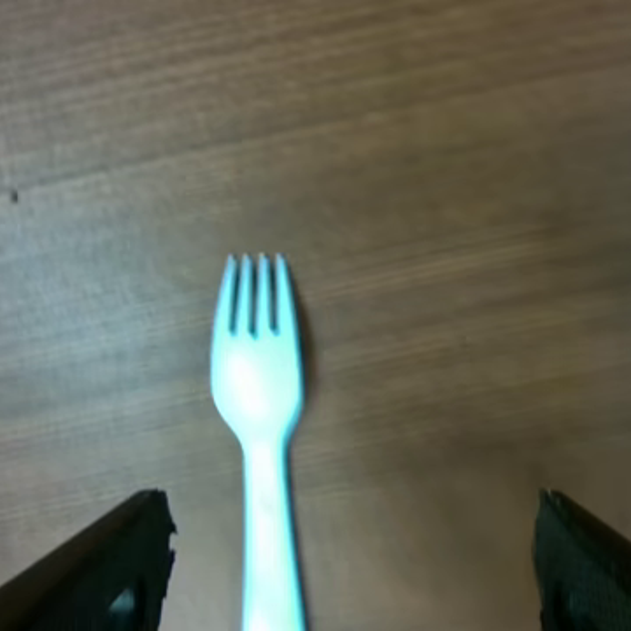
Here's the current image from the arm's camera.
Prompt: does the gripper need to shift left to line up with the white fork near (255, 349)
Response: Yep.

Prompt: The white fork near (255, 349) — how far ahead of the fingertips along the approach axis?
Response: 8.3 cm.

